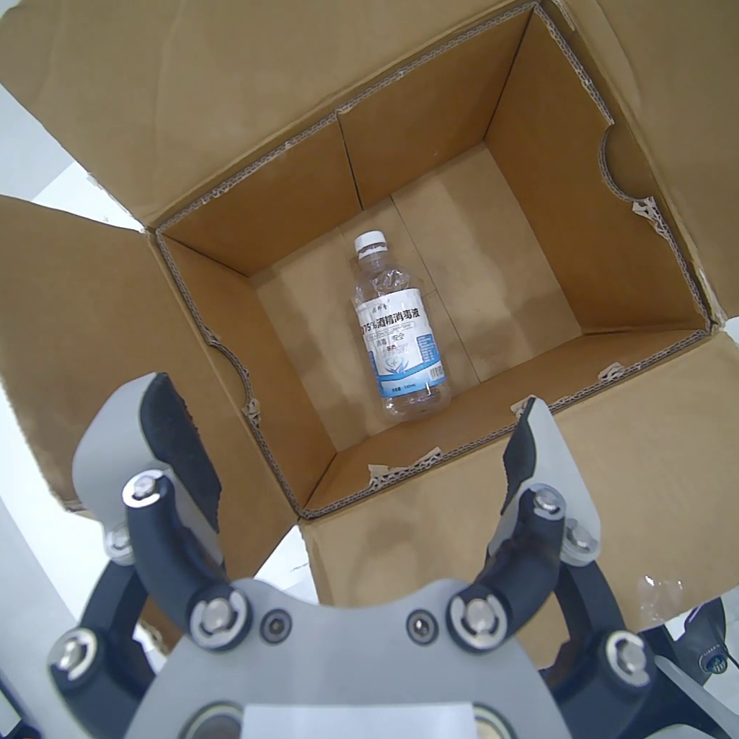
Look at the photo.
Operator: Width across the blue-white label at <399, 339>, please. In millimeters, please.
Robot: 61 millimeters
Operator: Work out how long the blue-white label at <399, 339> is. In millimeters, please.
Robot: 90 millimeters
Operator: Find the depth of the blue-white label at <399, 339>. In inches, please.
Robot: 12.2 inches
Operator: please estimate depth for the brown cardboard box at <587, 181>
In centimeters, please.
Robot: 24.0 centimeters
